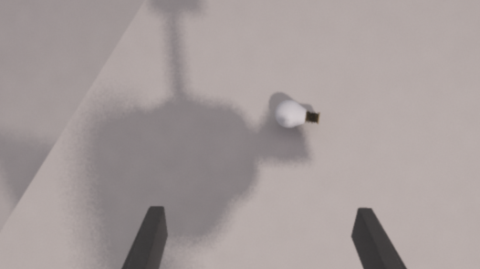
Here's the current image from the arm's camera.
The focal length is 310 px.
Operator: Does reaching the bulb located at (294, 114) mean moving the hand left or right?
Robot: Right, judging by the image.
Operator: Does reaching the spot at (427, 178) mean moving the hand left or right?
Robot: Right, judging by the image.
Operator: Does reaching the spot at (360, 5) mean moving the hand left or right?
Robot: Right, judging by the image.
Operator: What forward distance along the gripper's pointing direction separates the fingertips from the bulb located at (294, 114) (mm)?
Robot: That'd be 129 millimeters.
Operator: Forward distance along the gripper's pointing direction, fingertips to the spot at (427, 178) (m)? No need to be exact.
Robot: The spot at (427, 178) is 0.09 meters ahead.
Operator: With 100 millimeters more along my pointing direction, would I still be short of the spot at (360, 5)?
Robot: yes
